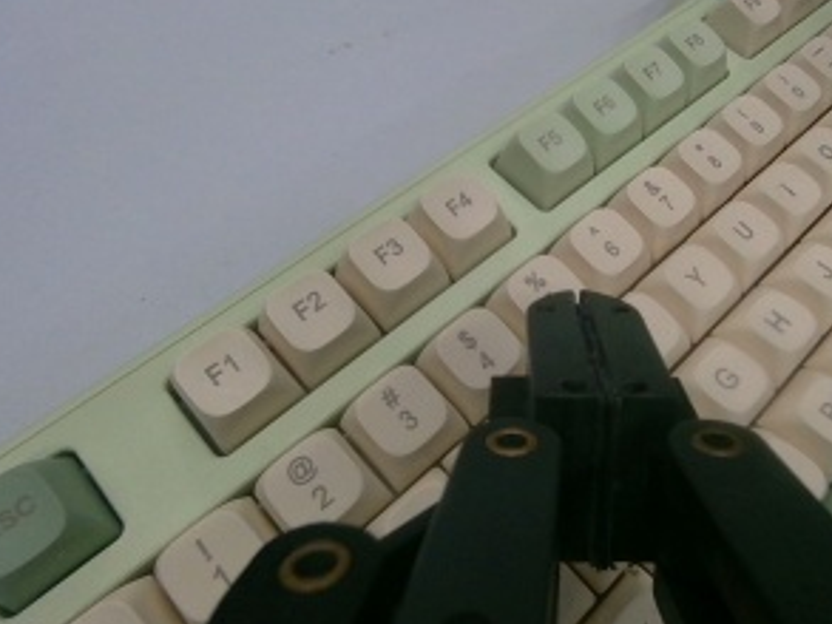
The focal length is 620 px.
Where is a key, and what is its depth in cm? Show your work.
Position in the image: (237, 390)
Endpoints: (201, 345), (262, 423)
Apparent span = sqrt((262 - 201)^2 + (423 - 345)^2) = 99 px
Real span: about 1.8 cm
Depth = focal length * real span / apparent span = 620 * 1.8 / 99 = 11.3 cm
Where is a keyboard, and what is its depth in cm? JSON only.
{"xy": [813, 174], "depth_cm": 15.4}
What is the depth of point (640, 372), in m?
0.080
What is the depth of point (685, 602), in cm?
6.9
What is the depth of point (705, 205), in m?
0.147
